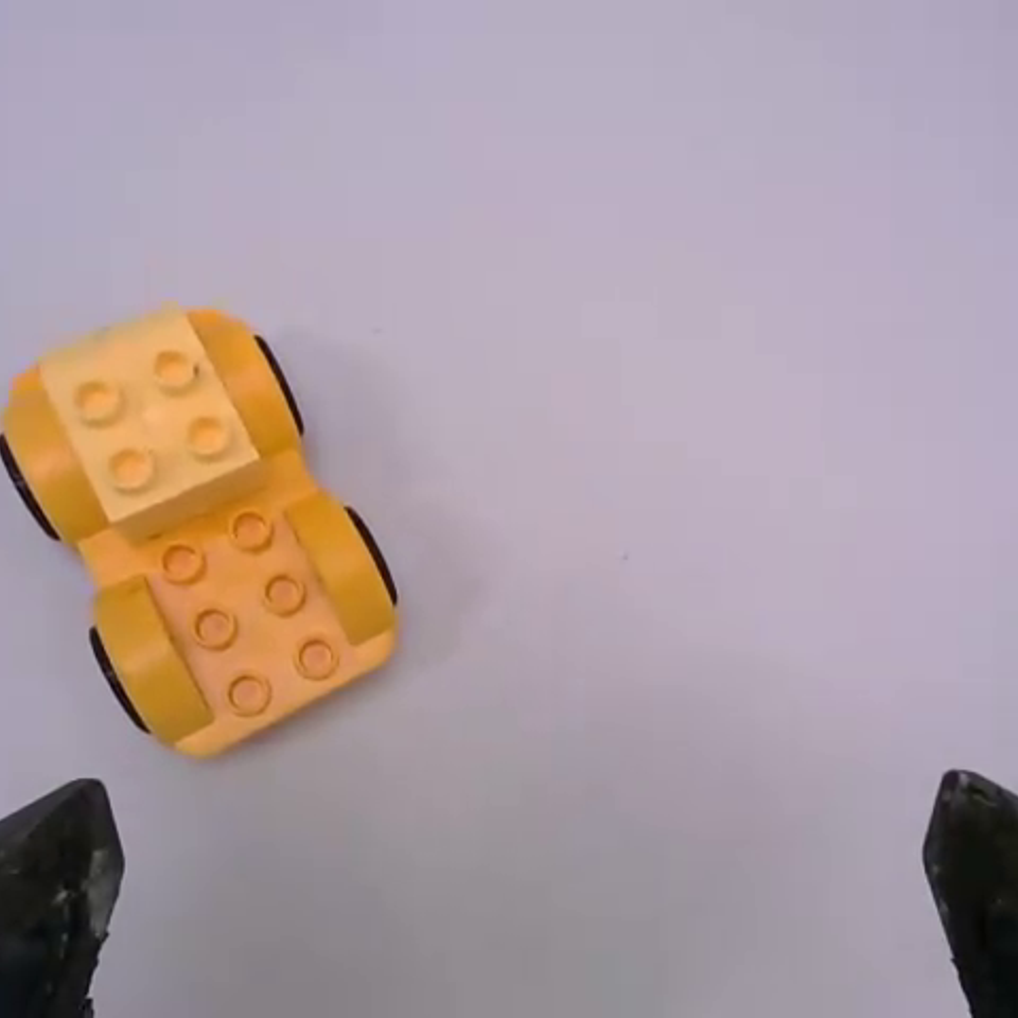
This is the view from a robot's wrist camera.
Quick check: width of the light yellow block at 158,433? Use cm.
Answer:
About 3.1 cm across.
